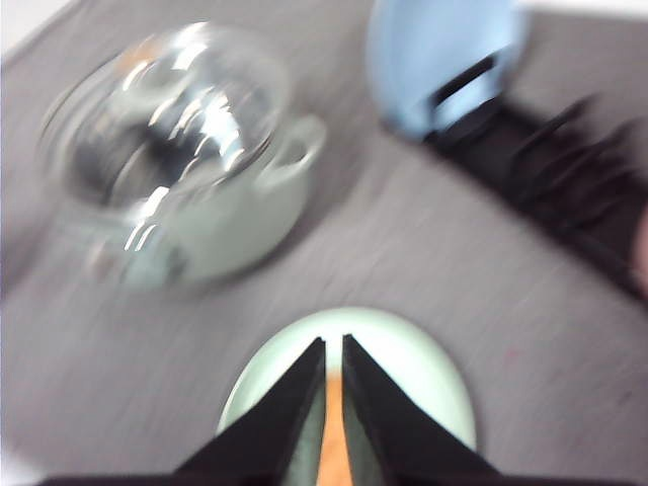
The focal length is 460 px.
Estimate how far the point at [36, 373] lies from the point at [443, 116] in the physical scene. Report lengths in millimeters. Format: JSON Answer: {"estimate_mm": 502}
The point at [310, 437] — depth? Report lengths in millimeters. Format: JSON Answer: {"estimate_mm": 89}
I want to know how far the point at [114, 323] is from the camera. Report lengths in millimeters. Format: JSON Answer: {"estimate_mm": 472}
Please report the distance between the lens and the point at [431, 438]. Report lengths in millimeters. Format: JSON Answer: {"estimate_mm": 76}
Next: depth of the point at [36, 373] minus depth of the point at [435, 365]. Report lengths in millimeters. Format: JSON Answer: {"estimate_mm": 70}
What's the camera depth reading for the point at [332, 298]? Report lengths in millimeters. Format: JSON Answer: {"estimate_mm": 453}
